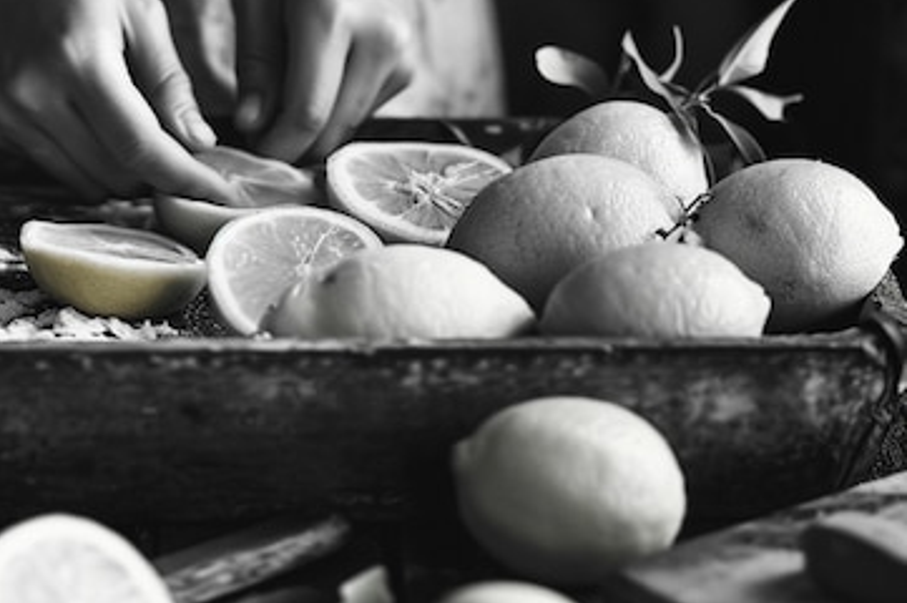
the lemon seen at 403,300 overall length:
3.0 inches
